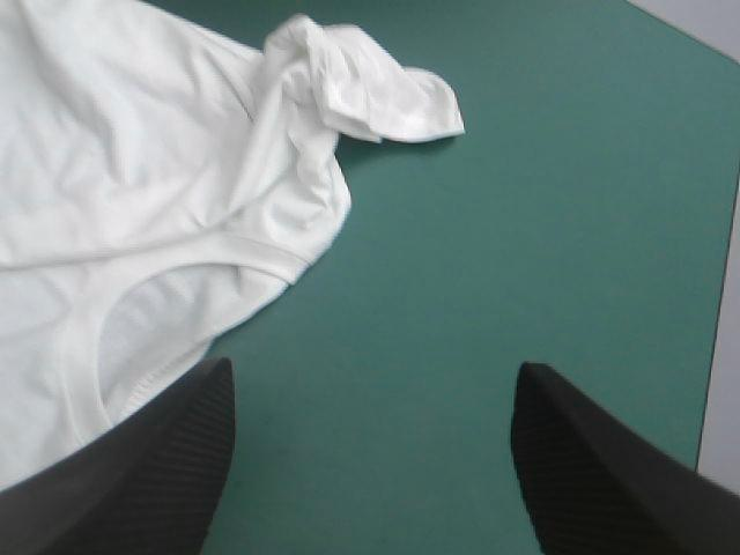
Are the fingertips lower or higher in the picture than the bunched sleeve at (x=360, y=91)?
lower
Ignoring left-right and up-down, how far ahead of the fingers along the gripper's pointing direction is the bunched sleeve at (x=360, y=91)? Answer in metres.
0.320
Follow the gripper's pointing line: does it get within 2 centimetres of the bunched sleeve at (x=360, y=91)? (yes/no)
no
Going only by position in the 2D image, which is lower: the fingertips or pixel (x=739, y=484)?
pixel (x=739, y=484)
